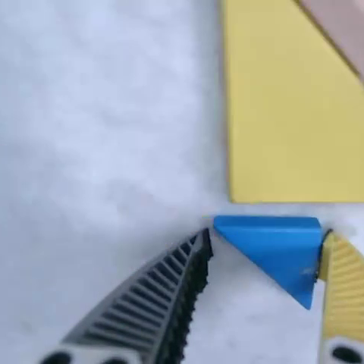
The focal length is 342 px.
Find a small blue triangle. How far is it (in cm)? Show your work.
Location: (275, 254)
Opposite edges: (258, 267), (301, 217)
Size in pixels = √((301 − 258)² + (267 − 217)²) = 66 px
True size ≈ 2.2 cm
Distance = focal length × true size / size in pixels = 342 × 2.2 / 66 = 11.4 cm
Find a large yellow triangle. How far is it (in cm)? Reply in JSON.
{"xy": [301, 129], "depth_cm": 9.2}
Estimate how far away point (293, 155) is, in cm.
9.5
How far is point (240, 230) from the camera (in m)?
0.108
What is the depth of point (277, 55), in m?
0.084
